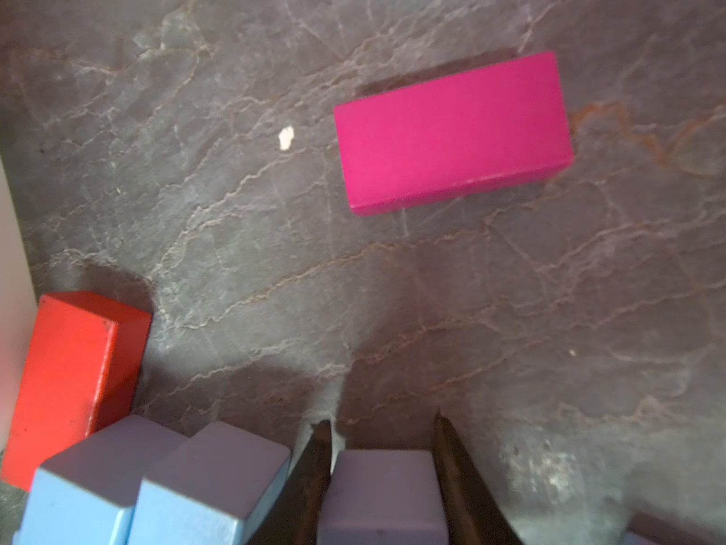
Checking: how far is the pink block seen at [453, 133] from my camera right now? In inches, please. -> 3.2 inches
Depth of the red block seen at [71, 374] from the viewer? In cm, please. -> 10.3 centimetres
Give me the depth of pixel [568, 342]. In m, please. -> 0.090 metres
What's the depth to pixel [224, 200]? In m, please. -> 0.109 metres
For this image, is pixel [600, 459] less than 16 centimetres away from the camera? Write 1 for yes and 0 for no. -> 1
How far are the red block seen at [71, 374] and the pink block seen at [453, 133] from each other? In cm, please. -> 13.6 centimetres
